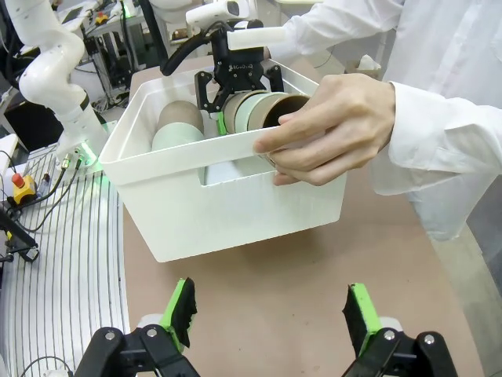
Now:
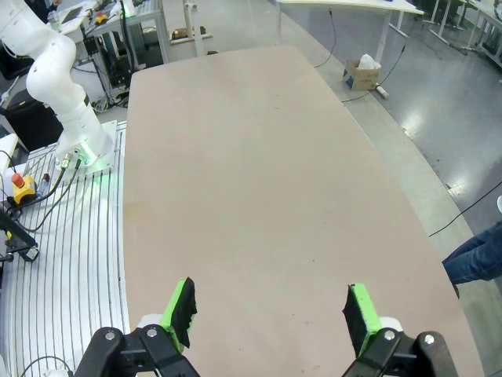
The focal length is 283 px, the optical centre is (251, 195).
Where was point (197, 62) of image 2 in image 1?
[197, 62]
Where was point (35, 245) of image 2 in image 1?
[35, 245]
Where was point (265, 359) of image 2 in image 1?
[265, 359]
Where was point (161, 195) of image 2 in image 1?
hidden
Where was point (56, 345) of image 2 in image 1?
[56, 345]
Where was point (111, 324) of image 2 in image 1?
[111, 324]
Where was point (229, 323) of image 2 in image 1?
[229, 323]
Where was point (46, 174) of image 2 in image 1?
[46, 174]
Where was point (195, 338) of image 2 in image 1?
[195, 338]
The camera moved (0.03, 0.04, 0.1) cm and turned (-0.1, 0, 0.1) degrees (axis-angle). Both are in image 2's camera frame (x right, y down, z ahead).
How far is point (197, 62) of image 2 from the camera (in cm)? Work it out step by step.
In image 1: (197, 62)
Lens distortion: too large to triangulate
Depth: about 90.7 cm
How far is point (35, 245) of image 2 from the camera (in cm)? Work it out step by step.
In image 1: (35, 245)
Lens distortion: too large to triangulate
Depth: about 55.4 cm
